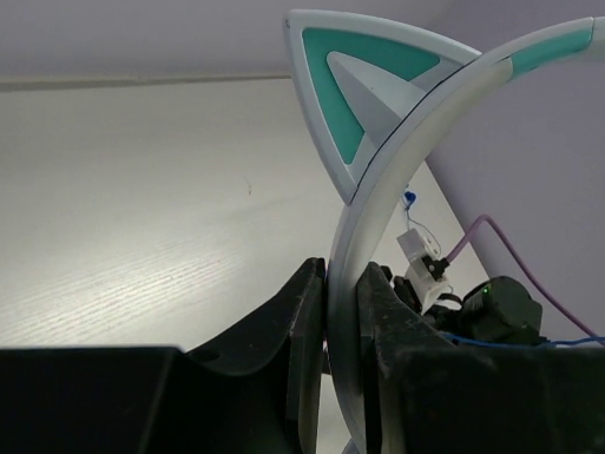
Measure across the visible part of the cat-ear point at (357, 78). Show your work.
True size ≈ 4.0 cm
Edges: (286, 16), (402, 118)
Size in pixels = √((402 − 286)² + (118 − 16)²) = 154 px
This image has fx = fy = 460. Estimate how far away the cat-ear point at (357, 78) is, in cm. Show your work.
Depth = focal length × true size ÷ size in pixels = 460 × 4.0 ÷ 154 = 11.9 cm
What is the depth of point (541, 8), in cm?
79.8
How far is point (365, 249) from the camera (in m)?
0.124
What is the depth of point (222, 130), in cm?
70.0
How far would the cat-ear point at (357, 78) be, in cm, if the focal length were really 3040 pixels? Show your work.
Depth = focal length × true size ÷ size in pixels = 3040 × 4.0 ÷ 154 = 79.0 cm
